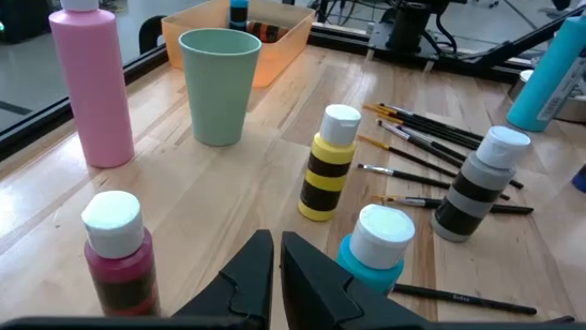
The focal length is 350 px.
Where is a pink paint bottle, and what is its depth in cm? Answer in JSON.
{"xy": [83, 24], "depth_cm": 26.3}
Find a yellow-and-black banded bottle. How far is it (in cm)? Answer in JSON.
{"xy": [332, 152], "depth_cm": 26.9}
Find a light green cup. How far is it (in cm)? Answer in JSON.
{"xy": [213, 87], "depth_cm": 34.2}
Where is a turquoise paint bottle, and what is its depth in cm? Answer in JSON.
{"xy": [373, 248], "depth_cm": 17.6}
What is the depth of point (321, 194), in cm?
29.4
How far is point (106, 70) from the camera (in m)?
0.291
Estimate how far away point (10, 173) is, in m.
0.329
